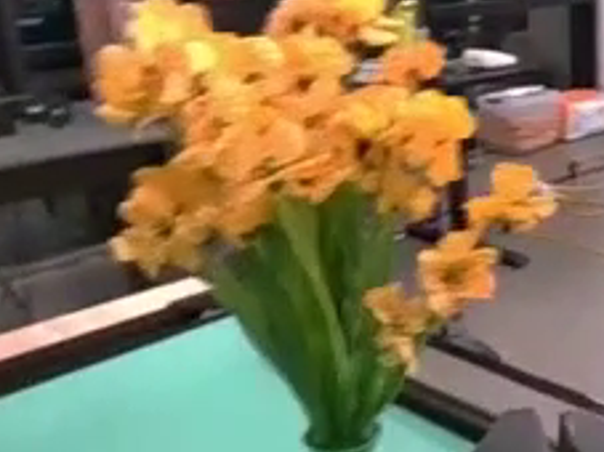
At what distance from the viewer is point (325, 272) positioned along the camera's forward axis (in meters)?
0.357

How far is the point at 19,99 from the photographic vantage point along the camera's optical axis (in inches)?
52.52

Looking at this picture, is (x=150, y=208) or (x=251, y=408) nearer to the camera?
(x=150, y=208)

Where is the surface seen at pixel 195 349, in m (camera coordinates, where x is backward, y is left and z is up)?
(-0.831, 0.094, -0.116)

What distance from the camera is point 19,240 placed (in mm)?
3846

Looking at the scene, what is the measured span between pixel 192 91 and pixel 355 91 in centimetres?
6.2

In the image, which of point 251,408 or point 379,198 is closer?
point 379,198

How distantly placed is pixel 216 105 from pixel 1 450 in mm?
469

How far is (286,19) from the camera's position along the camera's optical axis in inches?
14.04

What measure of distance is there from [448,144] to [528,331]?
2.676m

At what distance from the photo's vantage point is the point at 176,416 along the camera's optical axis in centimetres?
71.0

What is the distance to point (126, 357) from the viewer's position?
826 mm

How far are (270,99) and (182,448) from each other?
16.00 inches

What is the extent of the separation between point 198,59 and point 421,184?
0.096 metres

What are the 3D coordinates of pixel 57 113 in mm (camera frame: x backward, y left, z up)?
(-1268, 318, 148)

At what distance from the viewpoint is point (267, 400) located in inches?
28.19

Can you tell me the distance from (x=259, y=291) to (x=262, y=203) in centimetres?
4.7

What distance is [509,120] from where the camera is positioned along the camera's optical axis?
16.604 feet

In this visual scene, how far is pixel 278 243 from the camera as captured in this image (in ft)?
1.135

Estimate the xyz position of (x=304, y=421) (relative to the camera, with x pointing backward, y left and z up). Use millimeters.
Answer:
(-674, -3, -152)

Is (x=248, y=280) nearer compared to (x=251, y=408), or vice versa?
(x=248, y=280)
